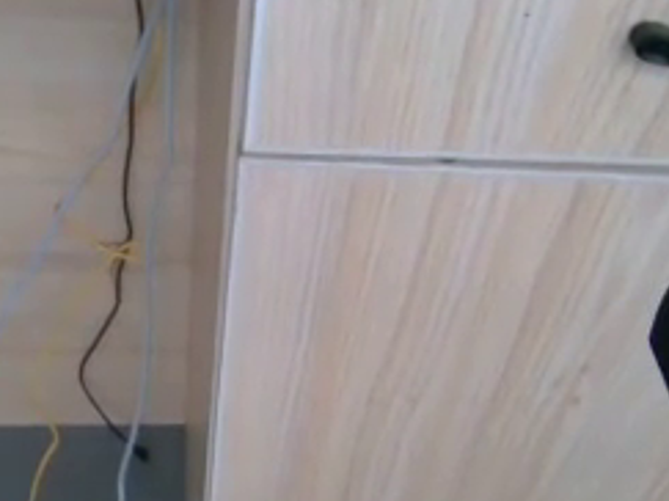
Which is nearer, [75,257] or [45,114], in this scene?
[45,114]

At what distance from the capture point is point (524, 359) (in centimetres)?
53.1

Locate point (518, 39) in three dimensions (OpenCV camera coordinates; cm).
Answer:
(7.4, -8.3, 40.1)

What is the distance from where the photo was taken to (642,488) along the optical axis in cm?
63.0

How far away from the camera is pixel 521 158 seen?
17.31 inches

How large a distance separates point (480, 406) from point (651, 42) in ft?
0.776

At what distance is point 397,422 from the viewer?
1.832ft

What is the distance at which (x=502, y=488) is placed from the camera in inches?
24.22

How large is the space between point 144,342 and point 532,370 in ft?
2.316

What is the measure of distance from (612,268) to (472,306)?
7.2 cm

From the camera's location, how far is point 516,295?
0.498 m

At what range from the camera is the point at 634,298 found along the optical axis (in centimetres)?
50.9

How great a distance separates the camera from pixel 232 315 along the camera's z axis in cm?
48.9

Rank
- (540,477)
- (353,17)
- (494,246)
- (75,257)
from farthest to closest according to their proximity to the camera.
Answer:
(75,257), (540,477), (494,246), (353,17)

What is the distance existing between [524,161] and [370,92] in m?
0.083

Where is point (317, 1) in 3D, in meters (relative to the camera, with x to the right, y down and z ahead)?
(-0.007, -0.094, 0.378)

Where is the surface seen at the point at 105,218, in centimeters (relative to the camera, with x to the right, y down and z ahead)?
(-25.2, -3.1, 103.4)

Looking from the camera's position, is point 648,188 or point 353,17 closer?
point 353,17

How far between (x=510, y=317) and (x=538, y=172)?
0.095 meters

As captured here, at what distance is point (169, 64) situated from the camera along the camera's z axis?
0.917m

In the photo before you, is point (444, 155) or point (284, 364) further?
point (284, 364)

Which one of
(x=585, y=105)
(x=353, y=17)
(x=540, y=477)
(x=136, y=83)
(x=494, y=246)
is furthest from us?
(x=136, y=83)

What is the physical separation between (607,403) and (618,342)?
5.3 centimetres
